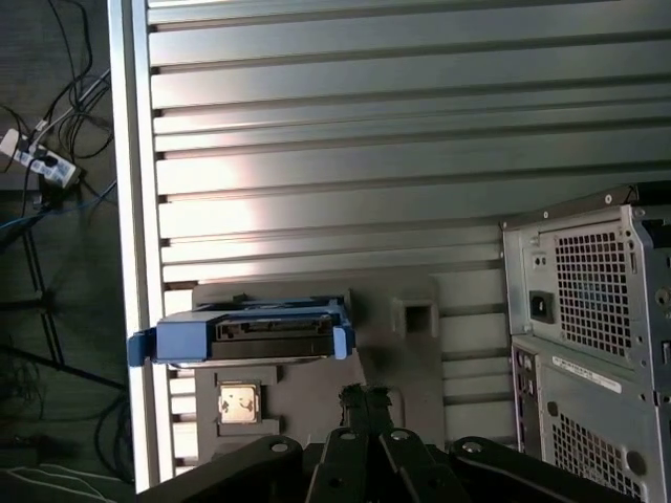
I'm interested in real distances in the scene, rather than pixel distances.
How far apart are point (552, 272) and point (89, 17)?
4.819 ft

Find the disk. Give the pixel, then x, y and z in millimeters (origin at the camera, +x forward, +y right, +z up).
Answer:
[273,339], at (218, -33, -43)

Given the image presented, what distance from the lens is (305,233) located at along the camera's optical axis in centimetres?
37.5

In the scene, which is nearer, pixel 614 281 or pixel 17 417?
pixel 614 281

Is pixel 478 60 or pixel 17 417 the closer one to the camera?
pixel 478 60

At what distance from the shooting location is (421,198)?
14.72 inches

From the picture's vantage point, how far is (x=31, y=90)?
1.216 metres

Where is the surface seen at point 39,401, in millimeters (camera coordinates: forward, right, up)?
(1197, -864, -424)

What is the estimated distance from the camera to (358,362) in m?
0.363

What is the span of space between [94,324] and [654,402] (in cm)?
132.7

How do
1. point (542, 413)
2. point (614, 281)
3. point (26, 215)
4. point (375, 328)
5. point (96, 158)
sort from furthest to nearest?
1. point (96, 158)
2. point (26, 215)
3. point (375, 328)
4. point (542, 413)
5. point (614, 281)

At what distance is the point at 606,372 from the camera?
0.761ft

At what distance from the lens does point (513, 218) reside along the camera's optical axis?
34.0cm

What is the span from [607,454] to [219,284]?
1.001 ft

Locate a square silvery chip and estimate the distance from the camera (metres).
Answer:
[239,405], 0.351 metres

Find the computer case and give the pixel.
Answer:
(588, 314)

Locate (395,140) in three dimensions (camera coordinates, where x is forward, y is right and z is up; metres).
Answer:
(0.376, 0.055, 0.105)

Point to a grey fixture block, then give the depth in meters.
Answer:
(420,355), 0.365 meters

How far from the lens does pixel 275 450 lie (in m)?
0.105

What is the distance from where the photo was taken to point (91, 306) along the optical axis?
1.204 m

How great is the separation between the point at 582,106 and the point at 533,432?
0.289 meters
